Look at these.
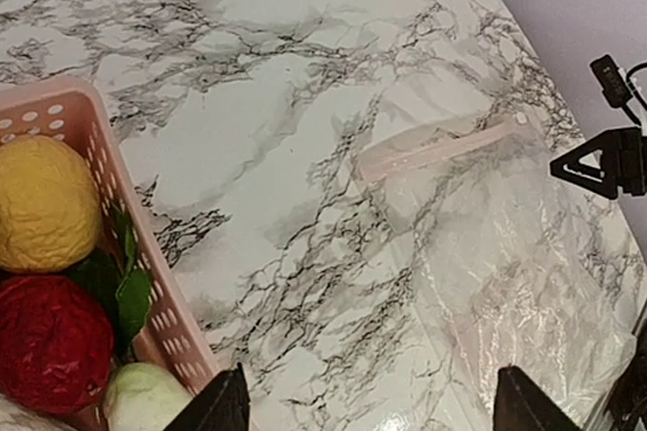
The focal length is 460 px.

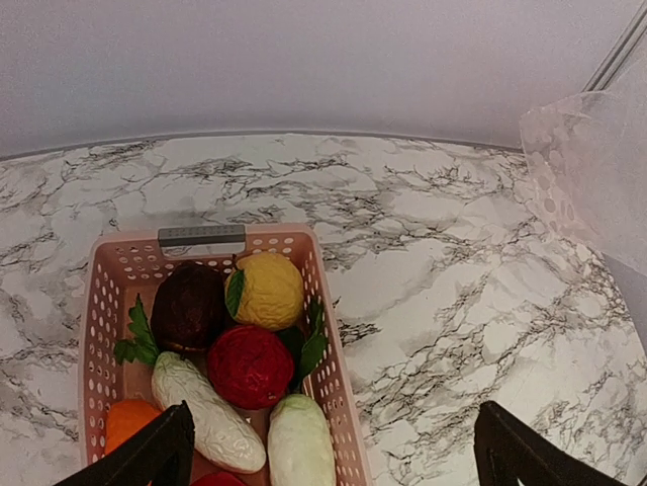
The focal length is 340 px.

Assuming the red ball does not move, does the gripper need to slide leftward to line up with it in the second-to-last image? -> yep
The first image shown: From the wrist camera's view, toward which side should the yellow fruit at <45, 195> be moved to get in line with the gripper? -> right
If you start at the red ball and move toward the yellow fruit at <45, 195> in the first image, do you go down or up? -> up
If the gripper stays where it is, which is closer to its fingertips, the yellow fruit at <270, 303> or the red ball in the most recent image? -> the red ball
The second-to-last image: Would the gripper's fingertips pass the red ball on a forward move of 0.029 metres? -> nope
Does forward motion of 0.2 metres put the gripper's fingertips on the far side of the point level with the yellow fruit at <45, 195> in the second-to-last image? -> yep
